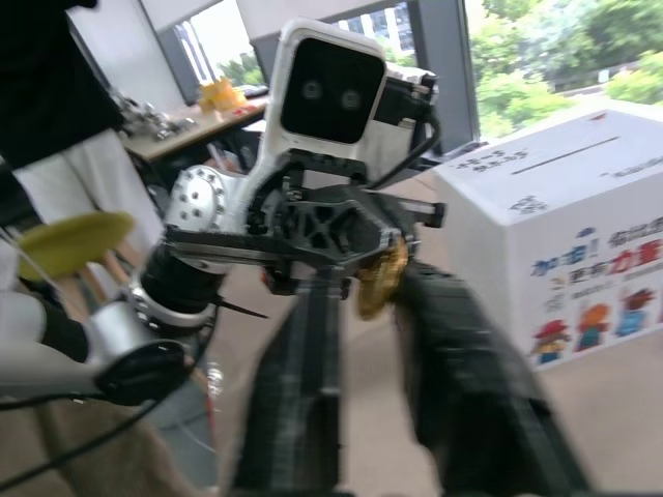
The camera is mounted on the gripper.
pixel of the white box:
(x=579, y=238)
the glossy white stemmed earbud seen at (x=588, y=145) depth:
Glossy white stemmed earbud not found.
